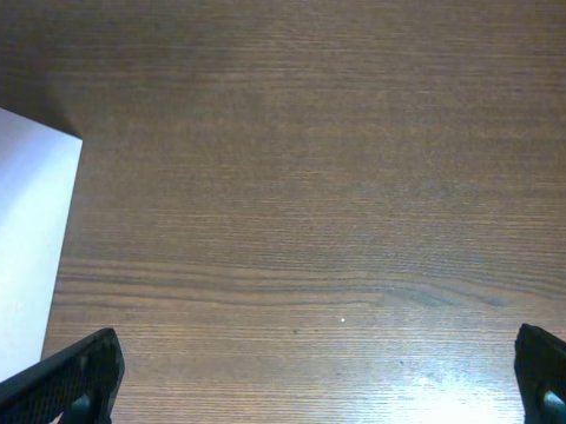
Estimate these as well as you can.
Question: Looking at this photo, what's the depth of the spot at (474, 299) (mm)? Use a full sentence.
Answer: The spot at (474, 299) has a depth from the camera of 292 mm.

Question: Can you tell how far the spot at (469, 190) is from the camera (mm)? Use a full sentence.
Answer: The camera sees the spot at (469, 190) at a depth of 295 mm.

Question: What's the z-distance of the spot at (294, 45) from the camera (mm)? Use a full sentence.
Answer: The picture puts the spot at (294, 45) at a depth of 305 mm.

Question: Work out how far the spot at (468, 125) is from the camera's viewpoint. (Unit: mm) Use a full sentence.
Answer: The distance from the camera to the spot at (468, 125) is 297 mm.

